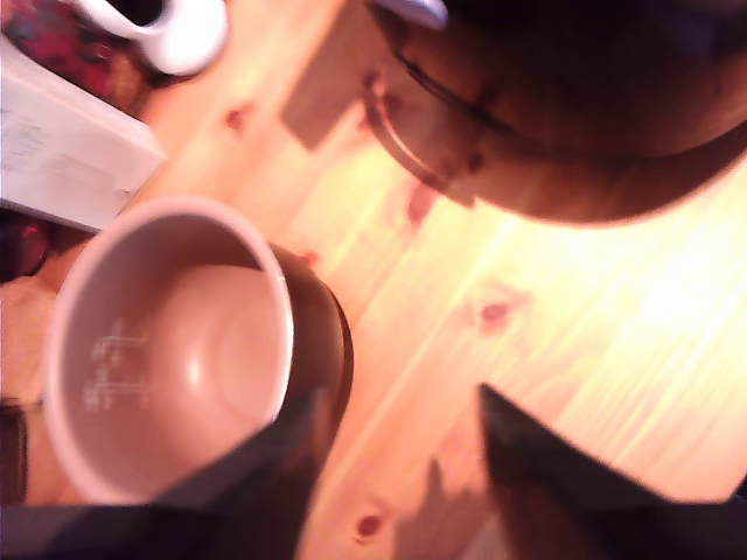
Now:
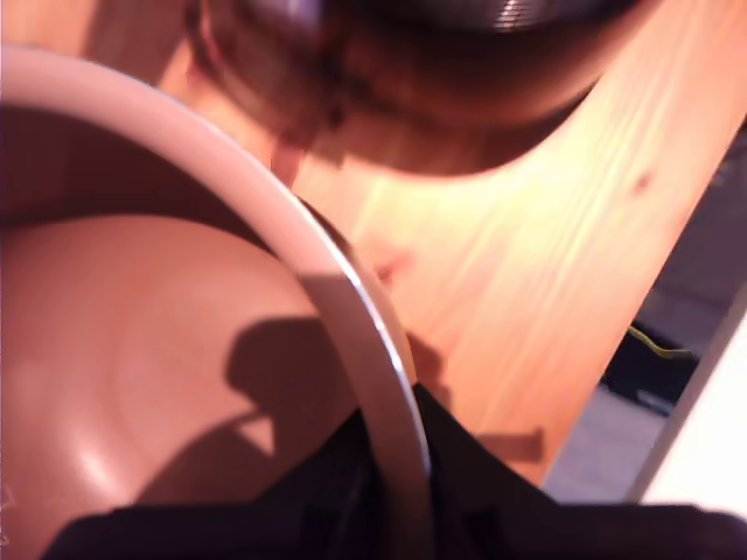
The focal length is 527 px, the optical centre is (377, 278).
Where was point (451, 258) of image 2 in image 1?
[573, 305]
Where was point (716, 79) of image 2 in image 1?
out of view
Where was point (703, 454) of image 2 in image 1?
out of view
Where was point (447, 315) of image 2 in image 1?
[563, 365]
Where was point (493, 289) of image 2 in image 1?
[618, 345]
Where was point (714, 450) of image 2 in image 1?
out of view
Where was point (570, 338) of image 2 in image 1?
[710, 416]
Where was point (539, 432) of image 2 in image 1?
hidden
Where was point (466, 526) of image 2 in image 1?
on the gripper
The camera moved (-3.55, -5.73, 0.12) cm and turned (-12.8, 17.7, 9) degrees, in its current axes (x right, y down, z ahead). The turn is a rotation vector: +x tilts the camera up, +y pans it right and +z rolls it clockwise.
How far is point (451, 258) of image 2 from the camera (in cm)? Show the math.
Same point in image 1: (573, 305)
Lens distortion: small
With the camera's turn undone = (573, 305) rotated by (12.8, -17.7, -9) degrees = (396, 171)
Disparity in y = 171 - 258 = -87 px
Pixels from centre = 171 - 278 = -107 px
Depth = (focal length * move down - pixels from centre * move ahead) / disparity = (527 * (-5.73) - (-107) * 0.12) / (-87) = (-3019.71 - (-12.84)) / (-87) = -3006.87 / (-87) = 34.6 cm
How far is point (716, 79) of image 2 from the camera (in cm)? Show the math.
Same point in image 1: out of view, so can't triangulate
Depth by eye ≈ 31.9 cm
